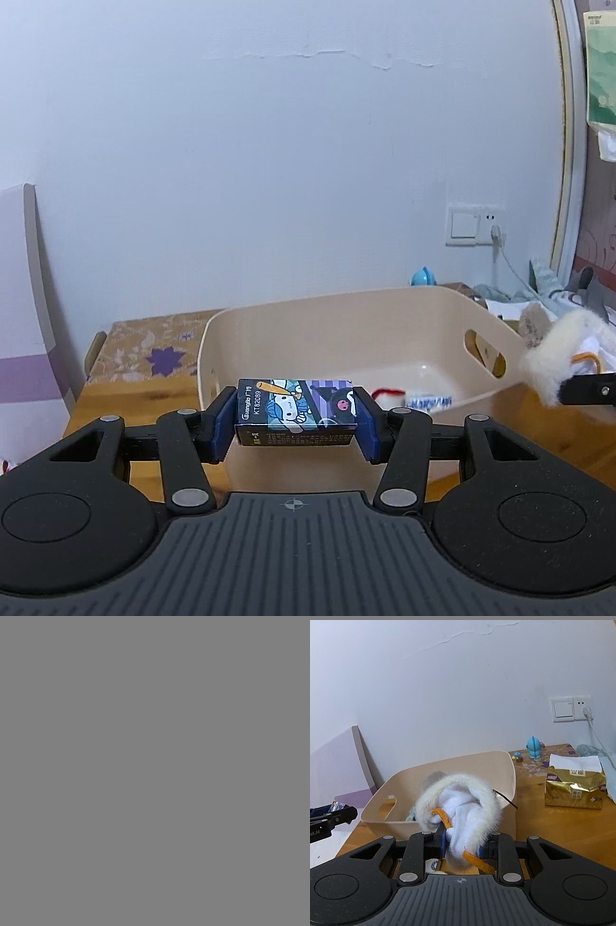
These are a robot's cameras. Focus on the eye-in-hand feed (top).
<question>At what distance from the camera does the small rectangular cartoon-printed box at (x=295, y=411) appear?
A. 216 millimeters B. 84 millimeters C. 346 millimeters D. 135 millimeters</question>
<answer>D. 135 millimeters</answer>
<question>Along the viewing direction, how far away is pixel (x=156, y=223)?
A. 334 millimeters B. 554 millimeters</question>
<answer>B. 554 millimeters</answer>
<question>is pixel (x=331, y=276) further away than 390 millimeters from cam
A. Yes B. No</question>
<answer>A. Yes</answer>
<question>How far from the camera would you say pixel (x=471, y=208) is?
A. 1637 millimeters B. 1060 millimeters C. 686 millimeters D. 2528 millimeters</question>
<answer>C. 686 millimeters</answer>
